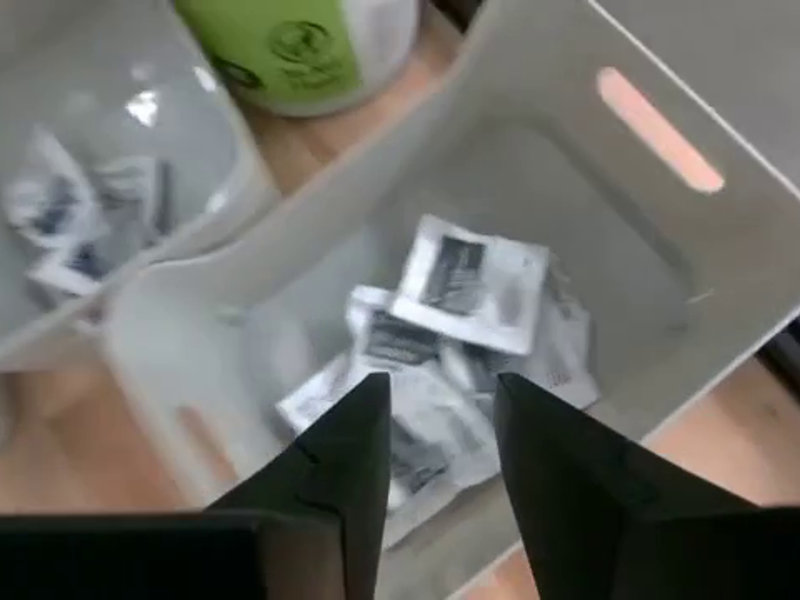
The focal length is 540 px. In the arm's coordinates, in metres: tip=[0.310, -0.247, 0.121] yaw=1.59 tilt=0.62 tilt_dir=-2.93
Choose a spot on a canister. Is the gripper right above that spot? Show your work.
Canister: at (299, 49)
Where the gripper would land: (461, 412)
Gap right in the image ≈ -0.059 m
Gap up in the image ≈ 0.140 m
Image right, in the arm's axes = (cos(yaw), sin(yaw)) = (cos(1.59), sin(1.59)) = (-0.019, 1.000)
Image up, in the arm's axes = (-sin(yaw), cos(yaw)) = (-1.000, -0.019)
Move = gap right * image right + gap up * image up = -0.059 * (-0.019, 1.000) + 0.140 * (-1.000, -0.019) = (-0.139, -0.062) m
Goal = tip + move = (0.310, -0.247) + (-0.139, -0.062) = (0.171, -0.309) m
Distance to move = sqrt((-0.139)^2 + (-0.062)^2) = 0.152 m
Lined up (within 0.02 m)? 0.152 >= 0.02, so no
